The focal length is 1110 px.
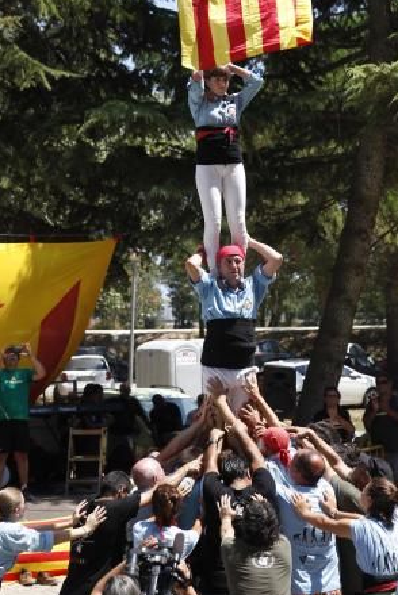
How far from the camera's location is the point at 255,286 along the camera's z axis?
8122mm

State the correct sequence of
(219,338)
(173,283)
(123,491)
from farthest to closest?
1. (173,283)
2. (219,338)
3. (123,491)

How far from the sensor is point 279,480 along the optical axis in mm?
6400

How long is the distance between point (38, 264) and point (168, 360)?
1349cm

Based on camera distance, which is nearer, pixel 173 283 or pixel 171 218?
pixel 171 218

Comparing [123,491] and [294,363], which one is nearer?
[123,491]

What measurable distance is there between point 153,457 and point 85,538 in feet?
3.44

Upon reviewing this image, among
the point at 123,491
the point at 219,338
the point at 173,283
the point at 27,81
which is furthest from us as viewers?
the point at 173,283

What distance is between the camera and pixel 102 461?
13.7 m

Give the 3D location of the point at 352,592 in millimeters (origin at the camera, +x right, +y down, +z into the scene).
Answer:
(923, 1775, 6812)

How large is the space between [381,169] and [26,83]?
503 centimetres

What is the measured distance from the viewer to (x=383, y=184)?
648 inches

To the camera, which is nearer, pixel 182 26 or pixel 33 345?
pixel 182 26

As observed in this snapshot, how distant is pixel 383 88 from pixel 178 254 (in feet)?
19.1

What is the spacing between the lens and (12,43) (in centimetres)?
1413

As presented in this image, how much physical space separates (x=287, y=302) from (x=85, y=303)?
2967cm

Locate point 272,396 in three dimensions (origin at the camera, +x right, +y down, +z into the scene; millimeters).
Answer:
(1467, 1975, 22324)

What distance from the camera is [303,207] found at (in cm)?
1684

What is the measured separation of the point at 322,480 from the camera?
20.9 ft

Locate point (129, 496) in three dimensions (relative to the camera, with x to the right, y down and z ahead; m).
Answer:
(-0.38, 1.07, 6.05)

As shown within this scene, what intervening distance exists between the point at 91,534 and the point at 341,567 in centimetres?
168

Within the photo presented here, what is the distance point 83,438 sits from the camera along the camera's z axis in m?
15.0

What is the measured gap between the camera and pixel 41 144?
14.7 metres
